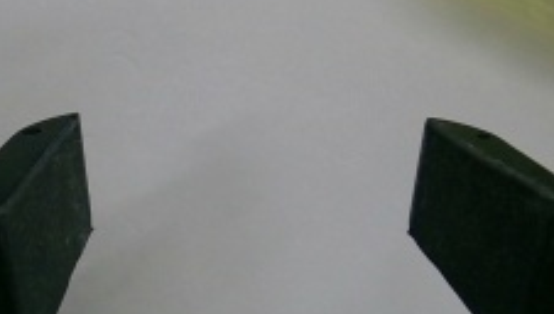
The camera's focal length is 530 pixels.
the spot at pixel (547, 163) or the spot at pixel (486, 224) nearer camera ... the spot at pixel (486, 224)
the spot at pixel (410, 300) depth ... 17.5 centimetres
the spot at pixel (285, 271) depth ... 15.9 centimetres
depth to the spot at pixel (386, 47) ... 23.8 centimetres
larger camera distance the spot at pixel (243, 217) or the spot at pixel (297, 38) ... the spot at pixel (297, 38)
